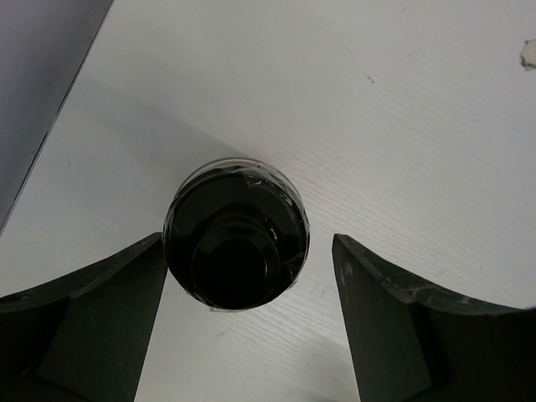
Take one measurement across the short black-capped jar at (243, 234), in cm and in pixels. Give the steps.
Actual span ≈ 5.6 cm
Opposite edges: (163, 234), (308, 234)
Span in pixels = 308 − 163 = 145 px
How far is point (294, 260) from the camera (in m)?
0.126
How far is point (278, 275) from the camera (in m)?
0.112
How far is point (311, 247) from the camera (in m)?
0.240
